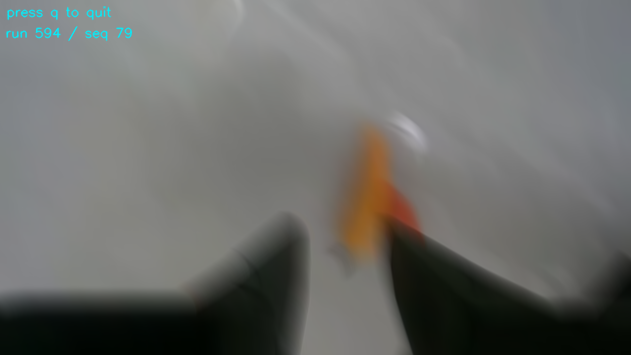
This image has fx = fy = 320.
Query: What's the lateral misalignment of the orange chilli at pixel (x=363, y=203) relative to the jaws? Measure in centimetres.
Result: 1.1 right
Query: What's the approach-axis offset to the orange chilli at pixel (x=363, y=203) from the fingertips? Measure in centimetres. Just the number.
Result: 4.2
